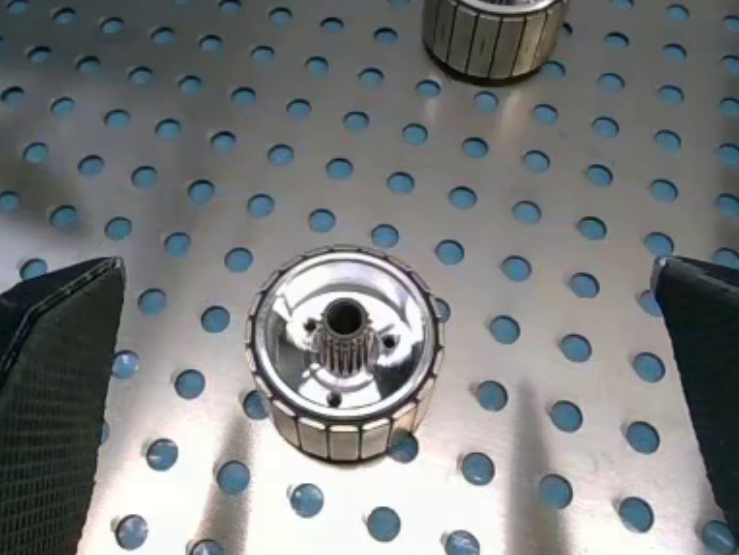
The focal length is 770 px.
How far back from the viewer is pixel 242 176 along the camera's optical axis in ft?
0.607

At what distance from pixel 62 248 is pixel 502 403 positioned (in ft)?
0.344

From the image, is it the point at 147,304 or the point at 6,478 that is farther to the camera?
the point at 147,304

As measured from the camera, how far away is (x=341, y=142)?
19.2 centimetres

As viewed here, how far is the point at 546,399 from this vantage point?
165 mm

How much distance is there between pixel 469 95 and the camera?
7.87 inches

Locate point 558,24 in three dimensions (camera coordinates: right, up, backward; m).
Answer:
(0.048, 0.065, -0.195)

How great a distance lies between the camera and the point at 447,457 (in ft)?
0.519

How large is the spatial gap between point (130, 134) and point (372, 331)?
0.089m

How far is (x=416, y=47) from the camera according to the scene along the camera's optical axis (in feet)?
0.679

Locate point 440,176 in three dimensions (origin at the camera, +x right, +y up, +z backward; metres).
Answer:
(0.017, 0.025, -0.188)

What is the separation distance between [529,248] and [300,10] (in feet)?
0.309

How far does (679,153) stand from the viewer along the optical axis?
0.194 metres

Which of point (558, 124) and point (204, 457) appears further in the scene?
point (558, 124)

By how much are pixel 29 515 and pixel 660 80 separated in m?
0.188

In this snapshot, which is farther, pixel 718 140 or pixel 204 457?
pixel 718 140

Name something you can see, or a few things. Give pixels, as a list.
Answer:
- shiny silver ring-shaped roller [345, 354]

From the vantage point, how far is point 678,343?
0.103m
